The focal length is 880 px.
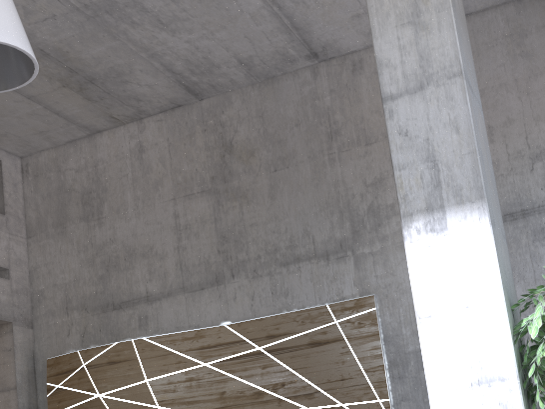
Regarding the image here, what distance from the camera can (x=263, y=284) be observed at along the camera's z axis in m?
8.13

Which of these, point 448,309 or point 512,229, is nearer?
point 448,309

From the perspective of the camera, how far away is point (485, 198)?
404 cm

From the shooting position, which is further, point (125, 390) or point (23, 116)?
point (23, 116)

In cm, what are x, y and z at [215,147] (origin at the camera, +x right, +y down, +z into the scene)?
(-56, -54, 869)

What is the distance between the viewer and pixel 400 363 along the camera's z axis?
24.4 feet

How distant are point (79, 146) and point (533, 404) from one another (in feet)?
21.5

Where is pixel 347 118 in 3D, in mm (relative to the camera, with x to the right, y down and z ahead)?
(690, -772, 8208)

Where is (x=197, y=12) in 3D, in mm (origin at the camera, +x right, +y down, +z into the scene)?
(-614, -1538, 7371)

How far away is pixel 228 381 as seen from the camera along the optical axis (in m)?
7.91

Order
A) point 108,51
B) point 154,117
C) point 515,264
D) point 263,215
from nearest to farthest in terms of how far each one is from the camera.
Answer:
point 515,264 → point 108,51 → point 263,215 → point 154,117

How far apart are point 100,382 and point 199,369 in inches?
38.7

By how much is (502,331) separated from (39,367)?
20.3ft

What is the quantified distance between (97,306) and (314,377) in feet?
8.13

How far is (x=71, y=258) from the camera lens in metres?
9.05

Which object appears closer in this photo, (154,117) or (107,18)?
(107,18)

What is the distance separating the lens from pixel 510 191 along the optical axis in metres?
7.45

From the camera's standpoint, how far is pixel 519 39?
7.76 metres

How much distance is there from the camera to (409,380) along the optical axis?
24.2 feet

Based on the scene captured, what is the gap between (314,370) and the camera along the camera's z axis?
769cm

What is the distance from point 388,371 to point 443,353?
3.61 m

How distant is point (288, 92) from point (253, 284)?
1.86 metres

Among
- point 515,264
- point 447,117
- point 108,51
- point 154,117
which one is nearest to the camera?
point 447,117
